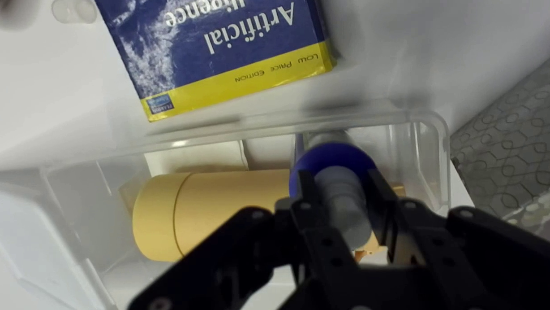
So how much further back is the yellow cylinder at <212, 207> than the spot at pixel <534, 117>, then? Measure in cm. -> That's about 7 cm.
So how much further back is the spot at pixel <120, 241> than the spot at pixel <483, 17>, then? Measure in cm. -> That's about 10 cm.
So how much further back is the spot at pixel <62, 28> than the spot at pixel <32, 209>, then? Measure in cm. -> That's about 5 cm.
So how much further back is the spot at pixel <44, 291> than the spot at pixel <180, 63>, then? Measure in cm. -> That's about 20 cm.
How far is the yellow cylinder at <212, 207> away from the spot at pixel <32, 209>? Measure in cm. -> My estimate is 17 cm.
